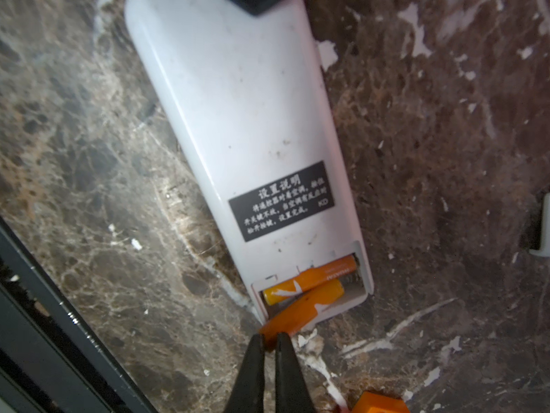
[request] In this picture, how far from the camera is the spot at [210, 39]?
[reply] 2.7 inches
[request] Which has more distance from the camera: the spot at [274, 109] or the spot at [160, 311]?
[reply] The spot at [160, 311]
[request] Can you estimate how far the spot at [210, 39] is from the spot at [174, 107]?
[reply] 0.9 inches
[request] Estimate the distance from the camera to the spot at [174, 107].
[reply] 2.9 inches
